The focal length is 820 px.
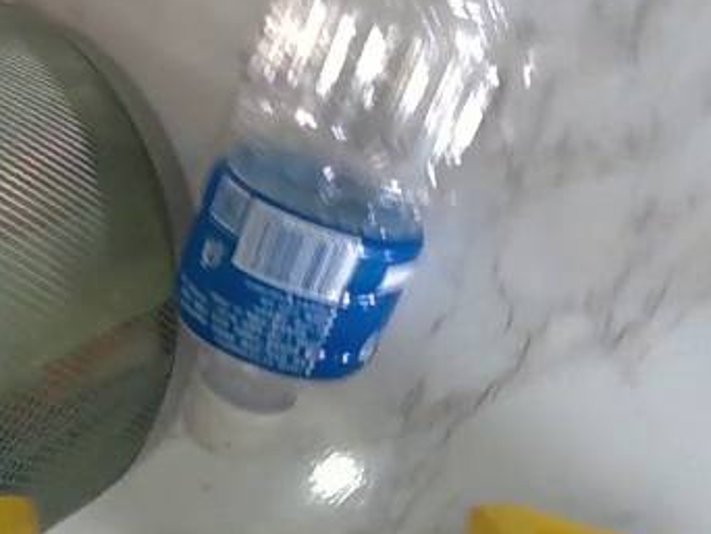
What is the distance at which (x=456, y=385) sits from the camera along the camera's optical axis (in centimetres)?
26.4

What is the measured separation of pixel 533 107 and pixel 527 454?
104mm

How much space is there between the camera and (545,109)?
239 millimetres

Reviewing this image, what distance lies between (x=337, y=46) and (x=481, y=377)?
110mm

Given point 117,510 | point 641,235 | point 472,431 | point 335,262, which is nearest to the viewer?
point 335,262

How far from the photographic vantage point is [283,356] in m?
0.219

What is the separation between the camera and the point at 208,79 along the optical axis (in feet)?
0.915

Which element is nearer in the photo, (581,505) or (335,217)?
(335,217)

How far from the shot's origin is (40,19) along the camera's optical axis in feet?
0.909

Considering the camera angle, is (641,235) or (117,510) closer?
(641,235)

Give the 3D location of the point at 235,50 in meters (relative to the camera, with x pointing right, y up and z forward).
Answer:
(-0.041, 0.074, 0.273)

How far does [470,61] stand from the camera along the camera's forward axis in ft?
0.799

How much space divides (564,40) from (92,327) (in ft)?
0.527

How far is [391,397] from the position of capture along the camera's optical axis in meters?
0.273

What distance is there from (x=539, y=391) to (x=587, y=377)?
0.015 metres

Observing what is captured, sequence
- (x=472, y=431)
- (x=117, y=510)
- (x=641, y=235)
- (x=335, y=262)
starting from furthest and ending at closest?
1. (x=117, y=510)
2. (x=472, y=431)
3. (x=641, y=235)
4. (x=335, y=262)

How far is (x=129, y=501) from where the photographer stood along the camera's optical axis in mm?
325

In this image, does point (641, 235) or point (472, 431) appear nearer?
point (641, 235)

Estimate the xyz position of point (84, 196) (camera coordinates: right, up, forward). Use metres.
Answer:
(-0.085, 0.022, 0.247)

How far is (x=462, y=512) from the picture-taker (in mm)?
270

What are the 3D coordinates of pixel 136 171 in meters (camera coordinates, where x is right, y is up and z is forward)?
(-0.075, 0.033, 0.272)

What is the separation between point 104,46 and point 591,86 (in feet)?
0.564

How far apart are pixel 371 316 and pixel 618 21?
0.104 metres
